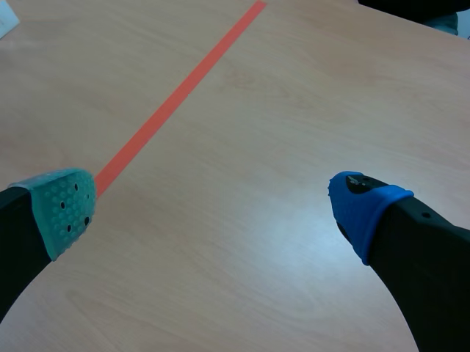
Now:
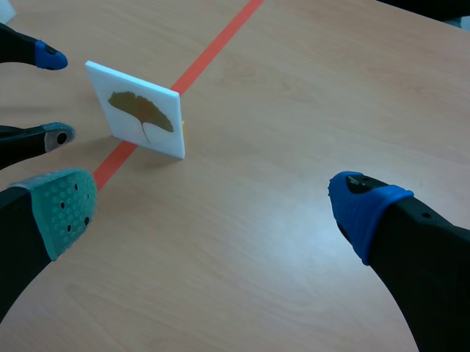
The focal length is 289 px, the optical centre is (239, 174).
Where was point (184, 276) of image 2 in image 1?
[183, 282]
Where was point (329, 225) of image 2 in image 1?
[328, 230]
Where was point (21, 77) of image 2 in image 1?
[25, 84]
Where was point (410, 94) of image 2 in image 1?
[409, 101]
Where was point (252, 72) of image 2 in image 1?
[252, 79]
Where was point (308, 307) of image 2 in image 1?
[307, 313]
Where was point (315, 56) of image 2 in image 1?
[314, 63]
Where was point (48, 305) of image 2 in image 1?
[48, 310]
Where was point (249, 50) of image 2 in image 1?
[249, 58]
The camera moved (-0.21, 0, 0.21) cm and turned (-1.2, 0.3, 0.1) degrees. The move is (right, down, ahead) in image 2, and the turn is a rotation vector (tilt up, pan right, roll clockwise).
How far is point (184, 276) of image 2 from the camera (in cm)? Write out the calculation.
Match in image 1: (183, 282)
Lens distortion: small
With the camera's turn undone = (183, 282) rotated by (1.2, -0.3, -0.1) degrees = (182, 275)
Parallax in x = 182 − 184 = -2 px, too small to triangulate
Depth ≈ 26.9 cm
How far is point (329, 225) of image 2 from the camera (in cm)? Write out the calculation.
Match in image 1: (328, 230)
Lens distortion: small
With the camera's turn undone = (328, 230) rotated by (1.2, -0.3, -0.1) degrees = (326, 224)
Parallax in x = 326 − 329 = -3 px, too small to triangulate
Depth ≈ 30.1 cm
